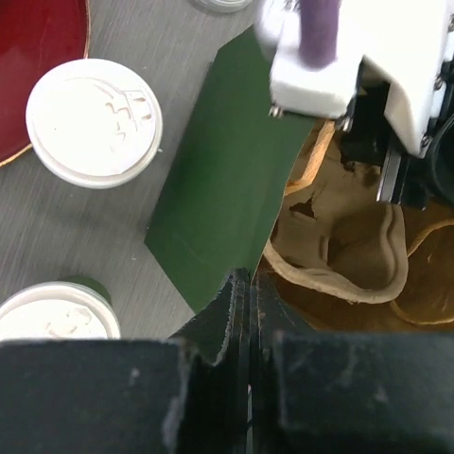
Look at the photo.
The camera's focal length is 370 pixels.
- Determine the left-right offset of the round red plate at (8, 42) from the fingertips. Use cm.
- Around 21.6 cm left.
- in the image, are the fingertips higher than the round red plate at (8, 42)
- Nope.
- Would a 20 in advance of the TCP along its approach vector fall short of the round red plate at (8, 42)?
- Nope.
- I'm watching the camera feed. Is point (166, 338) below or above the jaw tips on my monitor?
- In the image, point (166, 338) is below the jaw tips.
